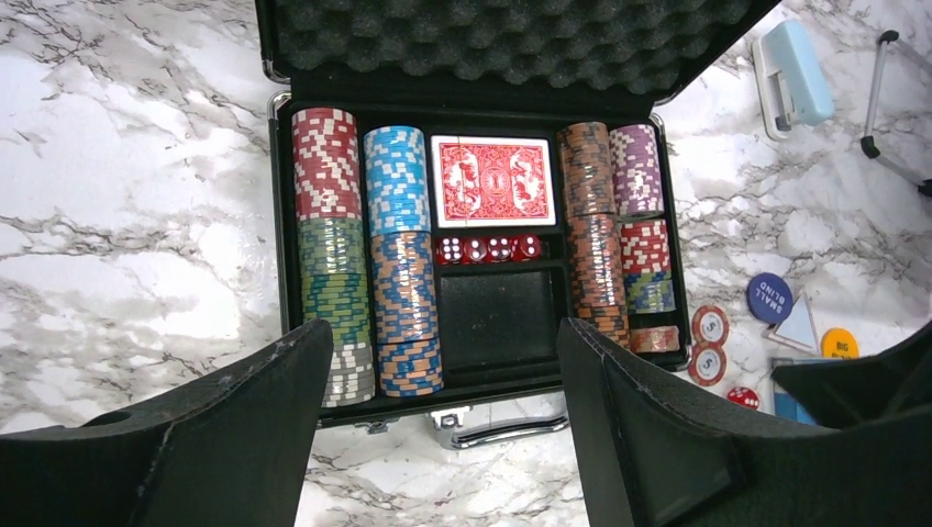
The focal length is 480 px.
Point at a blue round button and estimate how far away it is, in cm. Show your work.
Position in the image: (768, 290)
Endpoints: (769, 272), (769, 323)
Apparent size = 323 − 272 = 51 px
Physical size ≈ 4.8 cm
Distance = focal length × physical size ÷ apparent size = 480 × 4.8 ÷ 51 = 45.2 cm
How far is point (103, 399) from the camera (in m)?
0.275
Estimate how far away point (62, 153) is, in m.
0.281
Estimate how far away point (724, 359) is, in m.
0.418
